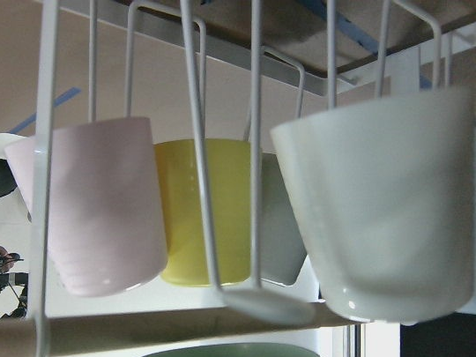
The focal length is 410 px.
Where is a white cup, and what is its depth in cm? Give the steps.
Location: (378, 202)
Edge pixels: (368, 101), (409, 322)
Apparent span = √((409 - 368)² + (322 - 101)²) = 225 px
Physical span ≈ 8.1 cm
Depth = focal length × physical span / apparent span = 410 × 8.1 / 225 = 14.8 cm
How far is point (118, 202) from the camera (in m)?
0.182
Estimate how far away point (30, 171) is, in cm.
18.3
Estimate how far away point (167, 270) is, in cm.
23.5
